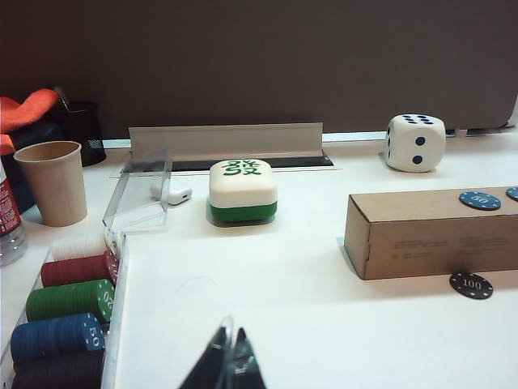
With respect to the fingers, the chip rack at (61, 325) is located on the left.
The along-axis distance from the fingertips to the white-and-green case at (241, 190) works out to 33.4 centimetres.
The along-axis distance from the fingertips to the chip rack at (61, 325) works out to 12.3 centimetres.
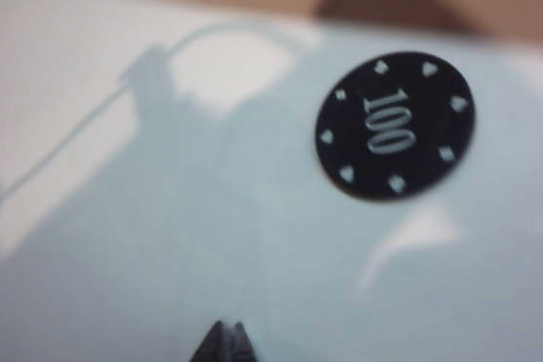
With respect to the fingers, the chip at (394, 124) is located on the right.
The along-axis distance from the fingertips to the chip at (394, 124) works out to 3.5 centimetres.
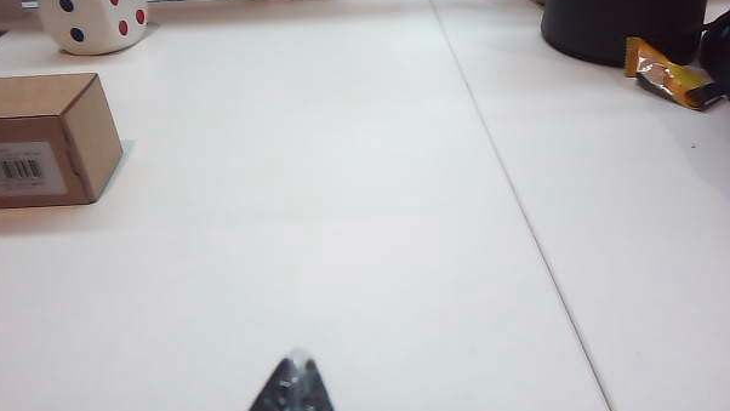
With respect to the fingers, the box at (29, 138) is located on the left.
The along-axis distance from the fingertips to the box works out to 22.9 centimetres.
